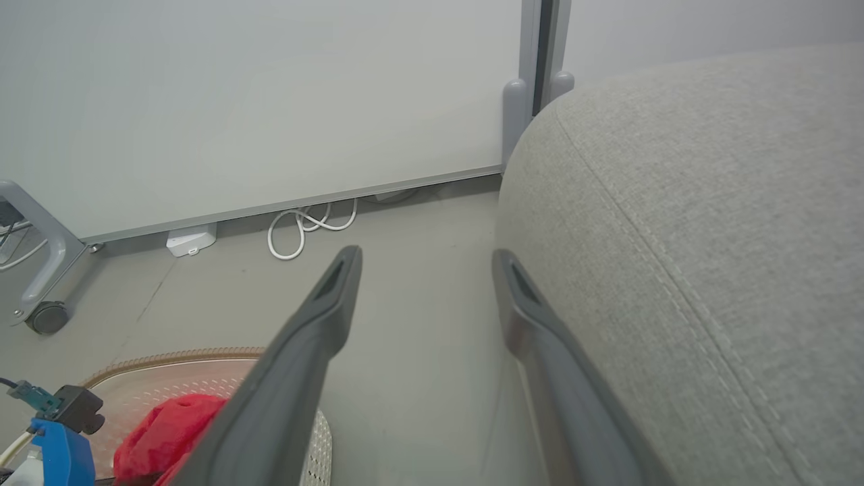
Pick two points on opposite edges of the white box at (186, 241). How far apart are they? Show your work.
True span ≈ 10.0 cm
Edges: (166, 245), (215, 236)
Span in the image = sqrt((215 - 166)^2 + (245 - 236)^2) = 50 px
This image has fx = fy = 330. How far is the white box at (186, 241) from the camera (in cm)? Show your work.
Depth = focal length * true span / span in the image = 330 * 10.0 / 50 = 66.0 cm
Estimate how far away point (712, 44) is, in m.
0.520
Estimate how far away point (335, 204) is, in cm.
75.8
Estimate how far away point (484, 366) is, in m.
0.462
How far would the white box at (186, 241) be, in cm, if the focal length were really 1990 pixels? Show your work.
Depth = focal length * true span / span in the image = 1990 * 10.0 / 50 = 398.0 cm
